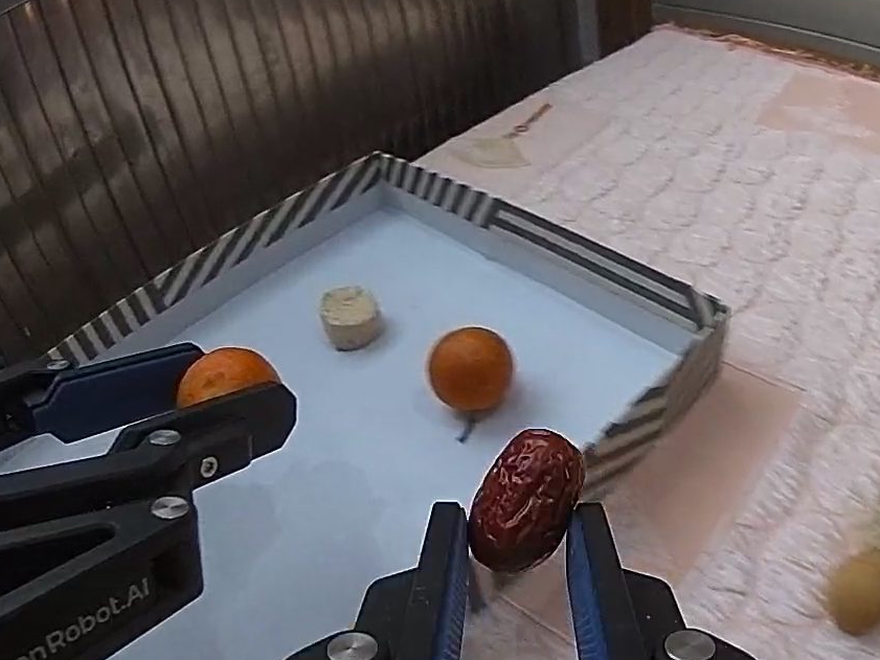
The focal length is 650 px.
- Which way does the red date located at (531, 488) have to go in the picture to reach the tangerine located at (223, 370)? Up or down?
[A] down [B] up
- B
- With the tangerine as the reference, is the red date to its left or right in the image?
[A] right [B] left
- A
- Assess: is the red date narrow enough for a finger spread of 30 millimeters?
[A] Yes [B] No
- A
